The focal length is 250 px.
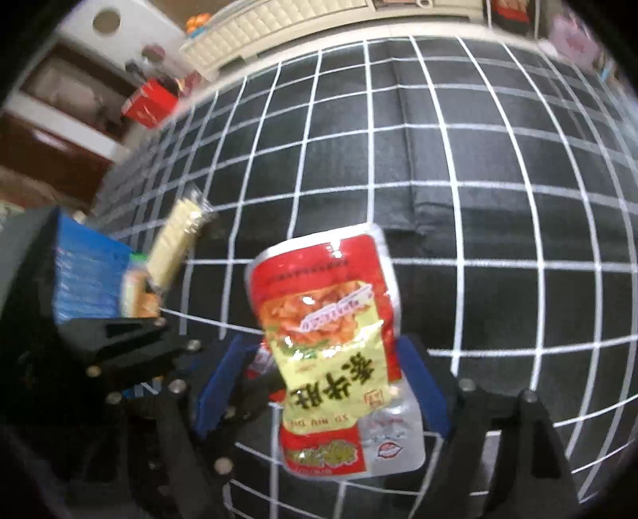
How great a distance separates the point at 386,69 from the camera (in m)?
0.16

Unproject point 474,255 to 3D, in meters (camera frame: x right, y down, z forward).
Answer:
(0.086, -0.009, 0.117)

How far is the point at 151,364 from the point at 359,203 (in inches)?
6.61

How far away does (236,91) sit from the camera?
24.0cm

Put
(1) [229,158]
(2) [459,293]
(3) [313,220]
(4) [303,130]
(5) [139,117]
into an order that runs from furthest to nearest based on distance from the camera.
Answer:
1. (5) [139,117]
2. (1) [229,158]
3. (4) [303,130]
4. (3) [313,220]
5. (2) [459,293]

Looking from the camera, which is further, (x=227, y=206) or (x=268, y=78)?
(x=268, y=78)

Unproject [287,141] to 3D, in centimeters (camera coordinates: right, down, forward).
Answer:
(-2.8, -11.0, 18.4)

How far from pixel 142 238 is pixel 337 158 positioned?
26.6cm

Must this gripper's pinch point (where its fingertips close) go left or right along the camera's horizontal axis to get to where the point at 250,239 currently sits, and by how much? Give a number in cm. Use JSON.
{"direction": "left", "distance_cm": 5.4}

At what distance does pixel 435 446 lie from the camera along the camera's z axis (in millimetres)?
103

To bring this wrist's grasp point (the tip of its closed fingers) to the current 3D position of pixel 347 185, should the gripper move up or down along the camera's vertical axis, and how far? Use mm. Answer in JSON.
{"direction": "up", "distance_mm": 94}

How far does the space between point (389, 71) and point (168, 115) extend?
203.8 centimetres

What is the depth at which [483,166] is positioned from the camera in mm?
120

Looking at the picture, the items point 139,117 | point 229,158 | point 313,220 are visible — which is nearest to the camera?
point 313,220

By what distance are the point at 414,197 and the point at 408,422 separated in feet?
0.43

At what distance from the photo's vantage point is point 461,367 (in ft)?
0.36

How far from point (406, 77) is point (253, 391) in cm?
26.9

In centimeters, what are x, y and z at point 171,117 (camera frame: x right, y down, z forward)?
(-112.3, -117.2, 131.6)

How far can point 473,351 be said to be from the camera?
0.11m

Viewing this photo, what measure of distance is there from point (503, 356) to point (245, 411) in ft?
0.49

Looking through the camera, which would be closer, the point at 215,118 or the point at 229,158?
the point at 229,158

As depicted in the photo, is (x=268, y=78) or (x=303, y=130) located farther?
(x=268, y=78)

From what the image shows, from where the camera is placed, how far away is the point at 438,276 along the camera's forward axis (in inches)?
4.87

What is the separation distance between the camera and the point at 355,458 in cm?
11.8

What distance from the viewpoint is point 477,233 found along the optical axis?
0.12 m

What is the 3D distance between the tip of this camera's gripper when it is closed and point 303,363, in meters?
0.02

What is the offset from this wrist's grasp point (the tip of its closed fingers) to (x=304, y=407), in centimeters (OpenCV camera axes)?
(-1.1, 4.6, 0.4)
